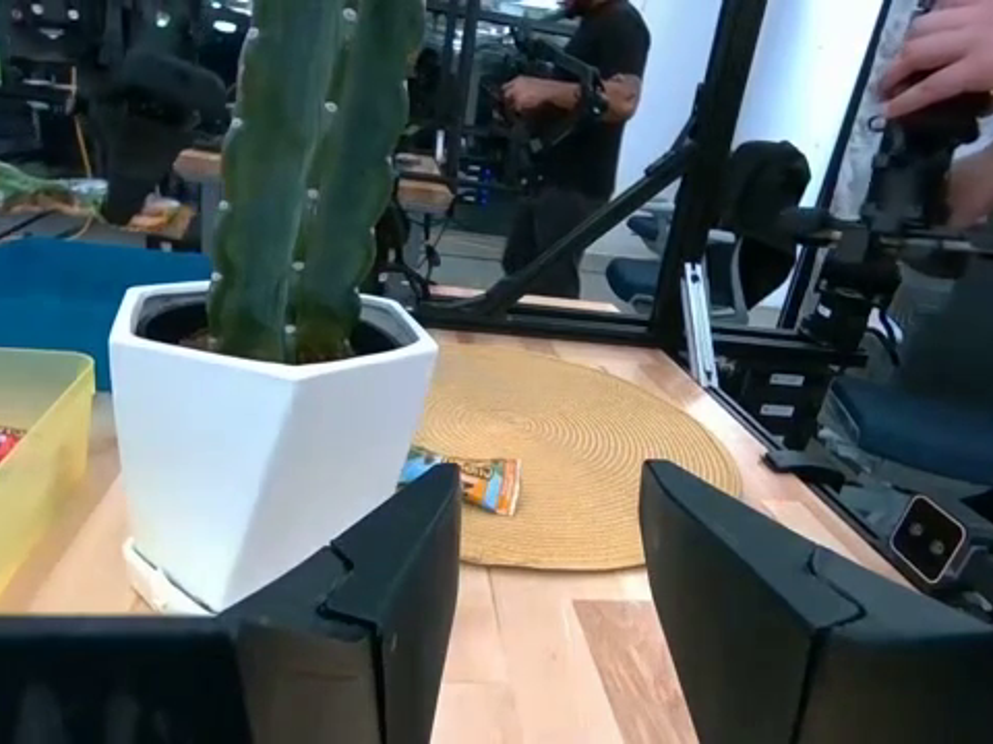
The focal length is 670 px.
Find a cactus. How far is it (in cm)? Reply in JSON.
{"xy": [327, 48], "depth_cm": 24.3}
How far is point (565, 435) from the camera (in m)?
0.576
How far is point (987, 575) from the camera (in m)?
0.396
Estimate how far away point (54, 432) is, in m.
0.361
